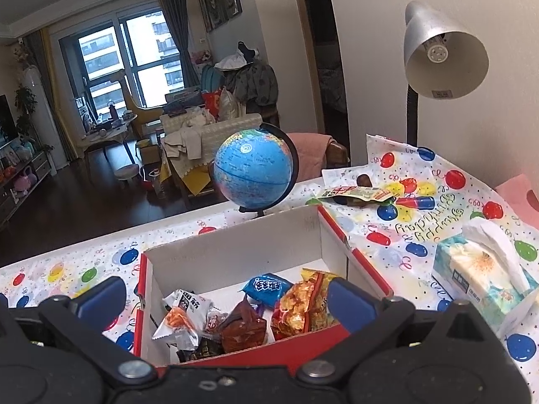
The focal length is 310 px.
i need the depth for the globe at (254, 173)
Close to 49.3 cm.
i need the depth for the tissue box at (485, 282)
Close to 28.1 cm.
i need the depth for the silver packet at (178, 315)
Close to 36.4 cm.
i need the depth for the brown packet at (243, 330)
Close to 31.3 cm.
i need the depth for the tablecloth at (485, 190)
Close to 44.6 cm.
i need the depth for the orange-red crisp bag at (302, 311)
Close to 33.4 cm.
